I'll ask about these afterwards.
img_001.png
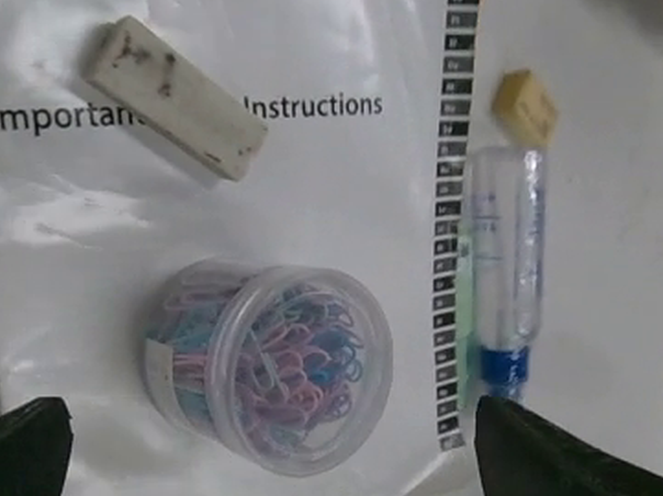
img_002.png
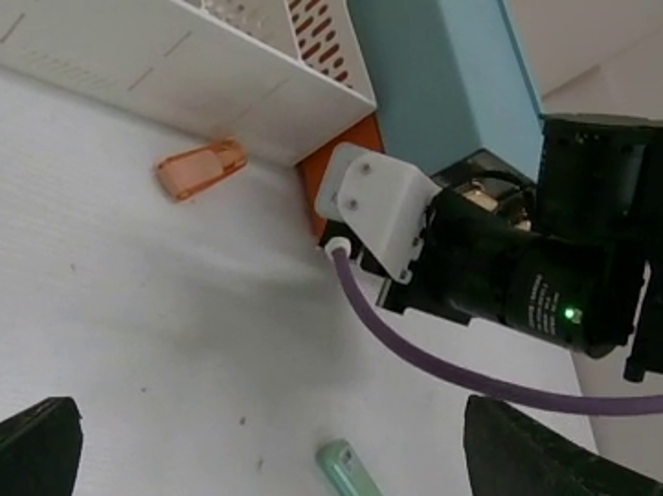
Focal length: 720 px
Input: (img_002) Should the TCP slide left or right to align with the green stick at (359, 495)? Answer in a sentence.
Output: With respect to the fingers, the green stick at (359, 495) is located on the right.
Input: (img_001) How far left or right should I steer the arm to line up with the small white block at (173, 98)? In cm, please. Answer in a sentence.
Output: The sideways correction needed to align the end effector with the small white block at (173, 98) is 3.0 centimeters left.
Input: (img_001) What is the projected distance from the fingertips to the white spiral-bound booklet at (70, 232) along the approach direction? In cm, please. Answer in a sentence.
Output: Only counting the approach direction, the white spiral-bound booklet at (70, 232) is forward of the fingertip plane by 7.3 centimeters.
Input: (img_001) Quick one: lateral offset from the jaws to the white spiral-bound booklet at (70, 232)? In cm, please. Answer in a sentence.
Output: The lateral shift required before the jaws line up with the white spiral-bound booklet at (70, 232) is 5.9 centimeters left.
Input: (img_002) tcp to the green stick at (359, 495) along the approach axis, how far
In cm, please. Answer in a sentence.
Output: Moving straight along its axis, the tool tip reaches the level of the green stick at (359, 495) after 13.0 centimeters.
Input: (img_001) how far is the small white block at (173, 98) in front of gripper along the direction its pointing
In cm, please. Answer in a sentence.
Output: Only counting the approach direction, the small white block at (173, 98) is forward of the fingertip plane by 10.7 centimeters.
